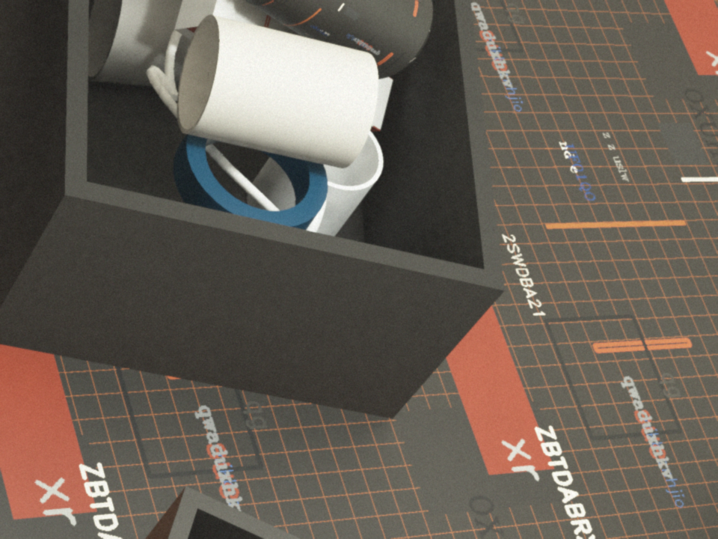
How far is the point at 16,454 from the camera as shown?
4.694 feet

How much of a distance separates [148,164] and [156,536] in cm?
35.8

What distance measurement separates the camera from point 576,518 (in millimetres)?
1602

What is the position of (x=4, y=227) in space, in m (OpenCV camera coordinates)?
(-0.234, -0.028, 1.472)

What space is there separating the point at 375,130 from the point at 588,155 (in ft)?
0.850

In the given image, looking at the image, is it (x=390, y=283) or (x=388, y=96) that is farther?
(x=388, y=96)

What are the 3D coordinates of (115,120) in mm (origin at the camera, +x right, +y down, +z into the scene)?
(-176, -108, 1618)

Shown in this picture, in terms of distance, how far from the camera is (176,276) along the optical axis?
4.660 feet

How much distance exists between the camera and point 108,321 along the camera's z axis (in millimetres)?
1458

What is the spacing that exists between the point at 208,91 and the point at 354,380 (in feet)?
0.728

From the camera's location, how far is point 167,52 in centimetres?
156.0

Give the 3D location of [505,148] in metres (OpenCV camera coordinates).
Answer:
(0.117, -0.096, 1.782)

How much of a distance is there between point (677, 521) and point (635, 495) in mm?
37

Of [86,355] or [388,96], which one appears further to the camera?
[388,96]

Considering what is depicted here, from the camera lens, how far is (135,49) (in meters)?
1.578

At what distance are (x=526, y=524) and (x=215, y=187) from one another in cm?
33.7

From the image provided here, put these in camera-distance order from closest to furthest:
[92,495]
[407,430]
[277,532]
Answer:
[277,532], [92,495], [407,430]

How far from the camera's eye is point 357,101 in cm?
145.7

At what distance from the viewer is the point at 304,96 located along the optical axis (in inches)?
56.85

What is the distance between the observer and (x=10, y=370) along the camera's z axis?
146.4 centimetres

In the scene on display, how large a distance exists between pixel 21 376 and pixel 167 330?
10.0 centimetres

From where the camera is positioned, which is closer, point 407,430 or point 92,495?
point 92,495

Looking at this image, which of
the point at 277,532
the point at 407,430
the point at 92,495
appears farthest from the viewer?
the point at 407,430
